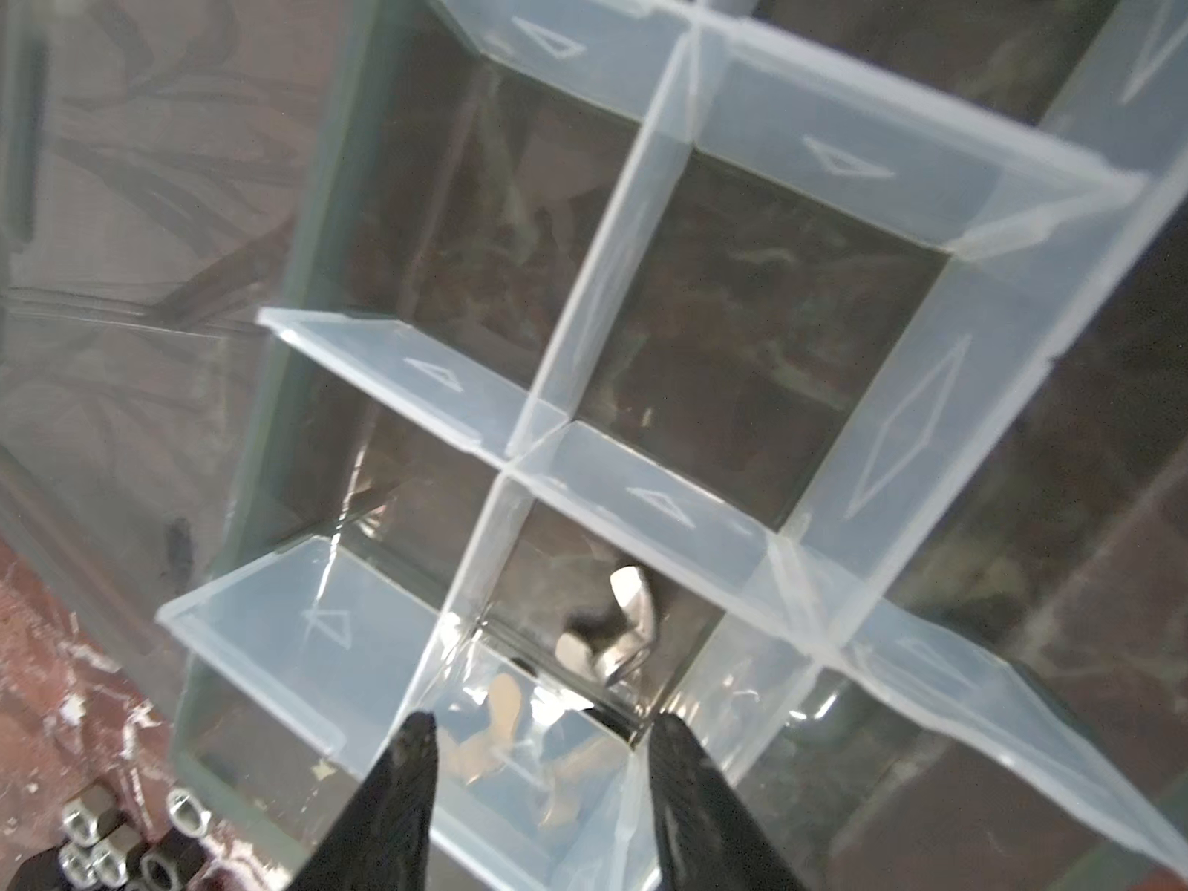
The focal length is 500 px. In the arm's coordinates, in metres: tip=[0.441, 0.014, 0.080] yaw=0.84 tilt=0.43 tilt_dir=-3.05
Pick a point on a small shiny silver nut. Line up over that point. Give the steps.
Small shiny silver nut: at (185, 821)
Where the gripper would land: (601, 583)
Gap right in the image ≈ -0.193 m
Gap up in the image ≈ -0.137 m
Image right, in the arm's axes = (cos(yaw), sin(yaw)) = (cos(0.84), sin(0.84)) = (0.667, 0.745)
Image up, in the arm's axes = (-sin(yaw), cos(yaw)) = (-0.745, 0.667)
Move = gap right · image right + gap up · image up = -0.193 · (0.667, 0.745) + (-0.137) · (-0.745, 0.667) = (-0.027, -0.235) m
New position = tip + move = (0.441, 0.014) + (-0.027, -0.235) = (0.414, -0.221) m
Length of the move = √((-0.027)² + (-0.235)²) = 0.237 m
Lined up already (within 0.02 m)? 0.237 ≥ 0.02, so no
